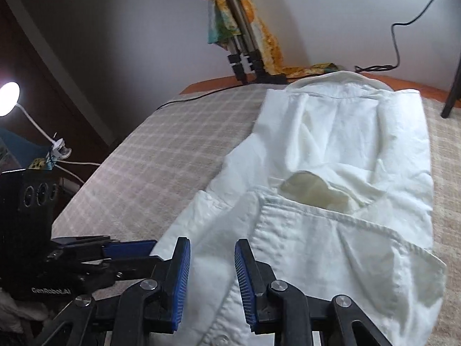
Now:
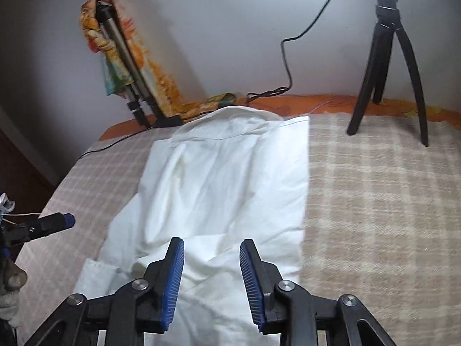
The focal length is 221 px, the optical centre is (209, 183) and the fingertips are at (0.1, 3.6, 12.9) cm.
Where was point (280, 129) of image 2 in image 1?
[398, 95]
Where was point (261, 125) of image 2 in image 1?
[376, 92]
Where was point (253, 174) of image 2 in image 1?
[387, 124]
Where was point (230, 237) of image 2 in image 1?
[378, 170]
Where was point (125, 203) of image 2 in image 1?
[236, 143]
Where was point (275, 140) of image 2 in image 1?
[397, 101]
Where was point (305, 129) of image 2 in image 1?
[419, 99]
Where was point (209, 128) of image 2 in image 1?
[324, 87]
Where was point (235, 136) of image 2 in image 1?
[352, 97]
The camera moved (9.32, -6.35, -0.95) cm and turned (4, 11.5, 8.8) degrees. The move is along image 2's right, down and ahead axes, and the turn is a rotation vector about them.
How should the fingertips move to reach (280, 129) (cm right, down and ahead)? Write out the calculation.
Same point in image 1: (398, 95)
Lens distortion: too large to triangulate
Depth by eye ≈ 23.8 cm
Right of the camera ≈ 8.1 cm
Down from the camera ≈ -6.2 cm
From the fingertips = (right, down, depth) - fingertips = (8.1, -6.2, 23.8) - (0.1, 3.6, 12.9) = (8.0, -9.8, 10.9) cm
Is that point where the fingertips would close? no
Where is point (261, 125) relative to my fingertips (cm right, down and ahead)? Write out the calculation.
Same point in image 1: (376, 92)
Lens distortion: too large to triangulate
Depth by eye ≈ 27.6 cm
Right of the camera ≈ 6.8 cm
Down from the camera ≈ -7.6 cm
From the fingertips = (right, down, depth) - fingertips = (6.8, -7.6, 27.6) - (0.1, 3.6, 12.9) = (6.7, -11.2, 14.7) cm
Is that point where the fingertips would close? no
